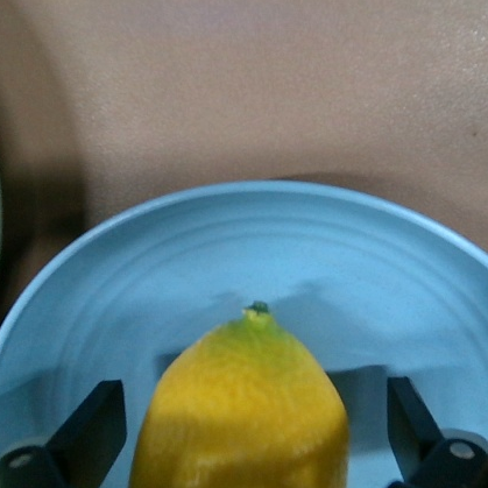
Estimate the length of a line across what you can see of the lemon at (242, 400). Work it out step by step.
Actual size ~ 5.3 cm
Edges: (150, 400), (341, 400)
Size in the image = 341 - 150 = 191 px
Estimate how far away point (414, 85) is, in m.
0.140
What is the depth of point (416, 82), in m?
0.140
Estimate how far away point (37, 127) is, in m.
0.153
